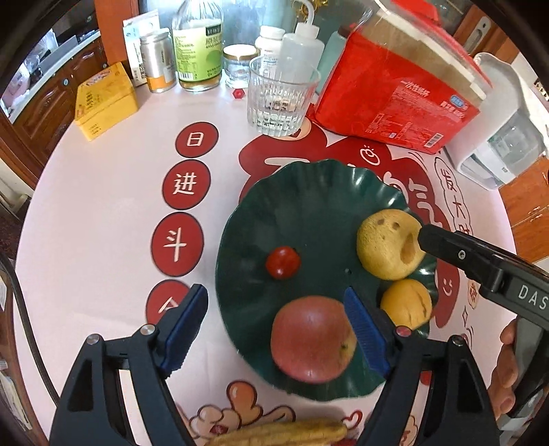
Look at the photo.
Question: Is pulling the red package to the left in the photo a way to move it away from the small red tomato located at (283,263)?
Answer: no

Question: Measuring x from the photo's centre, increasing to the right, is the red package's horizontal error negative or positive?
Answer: positive

